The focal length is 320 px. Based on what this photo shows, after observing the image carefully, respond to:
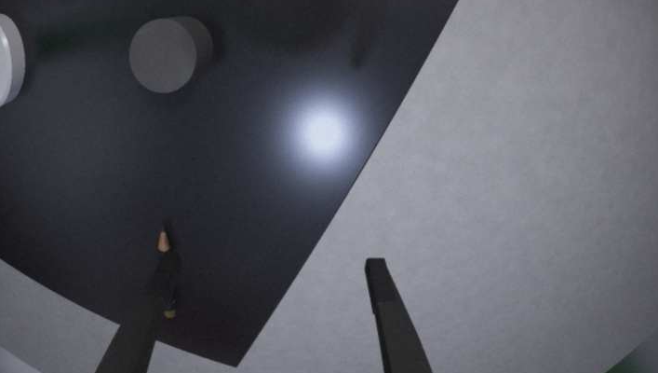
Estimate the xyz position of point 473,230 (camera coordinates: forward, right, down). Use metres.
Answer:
(1.140, 0.556, 0.164)

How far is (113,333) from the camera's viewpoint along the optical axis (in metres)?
1.575

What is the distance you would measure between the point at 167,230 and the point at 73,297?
0.819 feet

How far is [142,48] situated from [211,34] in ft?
0.155

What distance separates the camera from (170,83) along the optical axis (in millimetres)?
170

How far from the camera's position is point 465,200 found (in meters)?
1.067

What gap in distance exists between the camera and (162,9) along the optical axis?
0.565 ft

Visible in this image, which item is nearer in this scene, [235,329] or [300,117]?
[300,117]

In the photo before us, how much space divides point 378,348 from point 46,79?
174.5 cm

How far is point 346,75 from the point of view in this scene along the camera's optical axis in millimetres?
203

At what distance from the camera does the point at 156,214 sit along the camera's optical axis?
25.9cm

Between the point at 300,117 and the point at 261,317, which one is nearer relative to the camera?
the point at 300,117

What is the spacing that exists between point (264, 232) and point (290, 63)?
0.143 metres

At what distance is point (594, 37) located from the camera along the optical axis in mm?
743

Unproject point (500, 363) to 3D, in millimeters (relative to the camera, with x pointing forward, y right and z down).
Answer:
(1771, 1215, 1193)

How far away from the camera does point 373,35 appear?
7.46 inches
